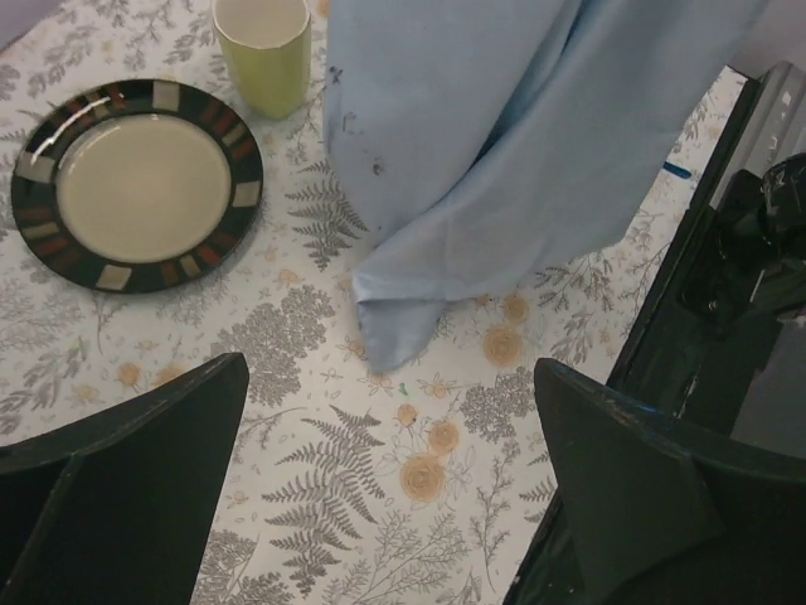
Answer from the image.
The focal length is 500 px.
[request] Where, left or right, would the cup be in a top-bottom flipped copy of the picture?
[reply] left
[request] Imagine arms parked at each side of the frame. Which arm, left or right, would need to stretch less to reach the plate @ (139, 179)?
[reply] left
